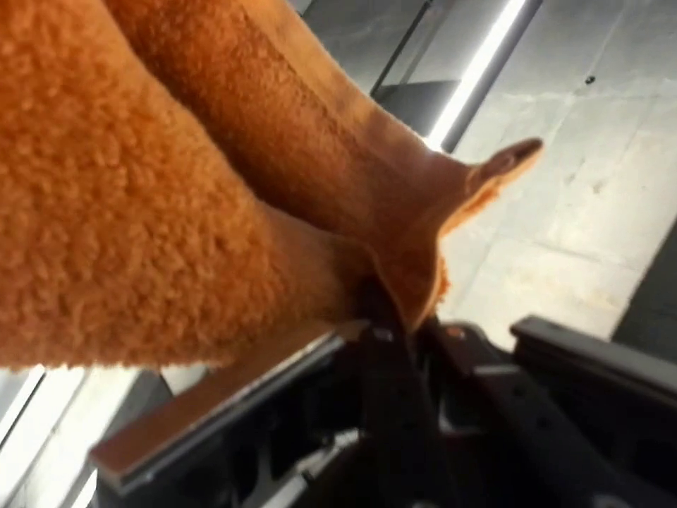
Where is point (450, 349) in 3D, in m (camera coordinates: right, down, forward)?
(0.025, 0.021, 0.117)

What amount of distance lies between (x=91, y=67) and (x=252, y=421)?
82mm

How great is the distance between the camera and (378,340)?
0.117 m

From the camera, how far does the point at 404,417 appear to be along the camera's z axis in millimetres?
88

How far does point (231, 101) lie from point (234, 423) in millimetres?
97

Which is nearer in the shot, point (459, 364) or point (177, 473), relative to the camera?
point (177, 473)

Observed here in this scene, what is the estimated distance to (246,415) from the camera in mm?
96

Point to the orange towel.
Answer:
(72, 197)

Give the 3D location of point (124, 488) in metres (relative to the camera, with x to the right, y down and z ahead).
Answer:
(-0.032, 0.035, 0.076)

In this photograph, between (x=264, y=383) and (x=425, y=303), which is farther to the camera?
(x=425, y=303)

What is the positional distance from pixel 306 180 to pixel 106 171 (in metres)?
0.063

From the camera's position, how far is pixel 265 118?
15.5 cm

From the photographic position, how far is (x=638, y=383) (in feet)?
0.330

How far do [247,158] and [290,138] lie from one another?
1.5 centimetres

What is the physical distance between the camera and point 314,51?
157 millimetres

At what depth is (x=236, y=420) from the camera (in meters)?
0.094

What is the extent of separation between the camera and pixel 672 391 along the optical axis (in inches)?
3.81

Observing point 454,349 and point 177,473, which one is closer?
point 177,473
